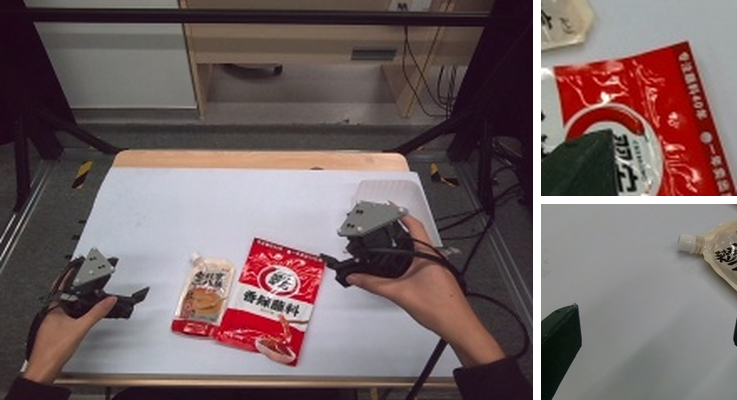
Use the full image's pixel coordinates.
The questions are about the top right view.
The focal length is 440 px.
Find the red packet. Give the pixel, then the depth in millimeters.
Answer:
(663, 179), 295 millimeters

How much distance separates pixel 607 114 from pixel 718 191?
0.307 ft

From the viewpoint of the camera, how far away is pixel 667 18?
0.378 meters

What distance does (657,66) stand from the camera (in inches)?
13.14

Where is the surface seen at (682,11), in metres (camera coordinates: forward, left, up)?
(0.385, -0.039, 0.076)

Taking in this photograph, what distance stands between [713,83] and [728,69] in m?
0.020

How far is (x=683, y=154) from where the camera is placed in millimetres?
302

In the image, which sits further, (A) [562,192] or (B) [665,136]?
(B) [665,136]

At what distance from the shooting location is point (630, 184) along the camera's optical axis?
292mm

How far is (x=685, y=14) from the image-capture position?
1.258 feet

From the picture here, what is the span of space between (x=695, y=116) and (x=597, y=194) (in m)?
0.229

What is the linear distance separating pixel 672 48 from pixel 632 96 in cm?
4.9

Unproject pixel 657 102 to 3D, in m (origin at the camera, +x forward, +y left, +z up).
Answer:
(0.322, -0.015, -0.004)

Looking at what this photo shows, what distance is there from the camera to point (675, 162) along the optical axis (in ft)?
0.983

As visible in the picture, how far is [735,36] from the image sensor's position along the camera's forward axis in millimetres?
381

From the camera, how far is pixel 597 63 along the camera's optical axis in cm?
33.9
